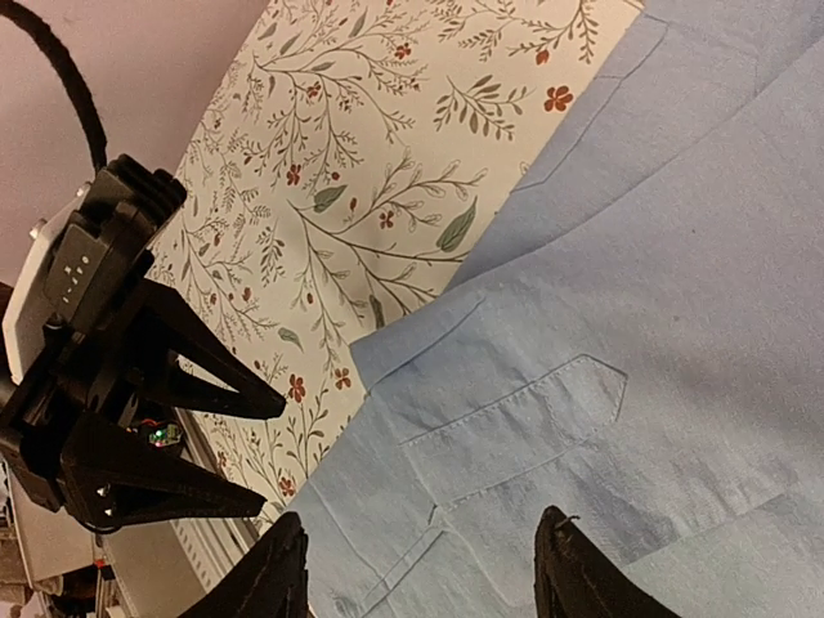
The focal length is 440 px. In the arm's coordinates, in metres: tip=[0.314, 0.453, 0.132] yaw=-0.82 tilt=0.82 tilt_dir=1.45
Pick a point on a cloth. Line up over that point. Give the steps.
Cloth: pixel (625, 376)
Where the gripper would land: (560, 449)
Offset right in the image ≈ 0.031 m
Offset up in the image ≈ 0.031 m
Image right, in the arm's axes = (cos(yaw), sin(yaw)) = (cos(-0.82), sin(-0.82)) = (0.682, -0.731)
Image up, in the arm's axes = (-sin(yaw), cos(yaw)) = (0.731, 0.682)
Move = offset right × image right + offset up × image up = 0.031 × (0.682, -0.731) + 0.031 × (0.731, 0.682) = (0.044, -0.002) m
Goal = tip + move = (0.314, 0.453) + (0.044, -0.002) = (0.358, 0.451) m
Distance to move = √(0.044² + (-0.002)²) = 0.044 m
Lined up before moving (within 0.02 m)? 0.044 ≥ 0.02, so no
